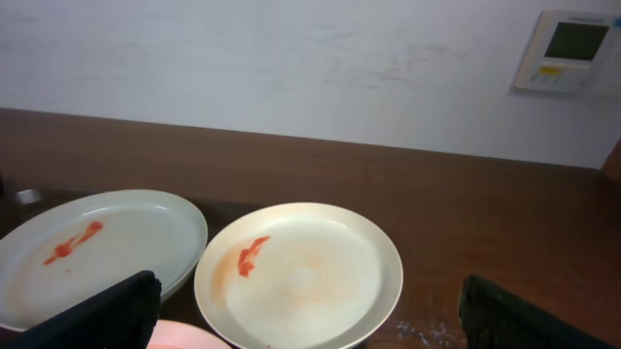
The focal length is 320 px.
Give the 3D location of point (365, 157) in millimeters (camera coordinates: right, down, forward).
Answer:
(104, -28, 571)

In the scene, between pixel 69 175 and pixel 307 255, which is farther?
pixel 69 175

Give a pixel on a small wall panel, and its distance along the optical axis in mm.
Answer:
(565,50), 518 mm

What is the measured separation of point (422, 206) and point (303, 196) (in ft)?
0.56

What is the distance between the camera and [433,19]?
51.1cm

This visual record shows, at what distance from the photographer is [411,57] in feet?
1.78

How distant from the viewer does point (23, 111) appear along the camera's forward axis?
62.3 centimetres

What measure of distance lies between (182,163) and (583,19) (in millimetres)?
673

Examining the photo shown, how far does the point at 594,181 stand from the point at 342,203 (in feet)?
1.62

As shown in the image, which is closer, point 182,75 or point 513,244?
point 513,244

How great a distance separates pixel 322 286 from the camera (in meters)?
0.30

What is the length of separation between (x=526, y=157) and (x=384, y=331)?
1.761ft

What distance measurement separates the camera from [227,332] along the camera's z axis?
0.814ft

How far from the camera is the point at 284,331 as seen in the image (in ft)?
0.85

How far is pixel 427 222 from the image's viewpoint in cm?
41.7

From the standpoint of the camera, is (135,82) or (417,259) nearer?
(417,259)

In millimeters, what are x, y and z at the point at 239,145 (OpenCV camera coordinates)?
(-124, -50, 570)

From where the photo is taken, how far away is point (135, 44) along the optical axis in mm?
554
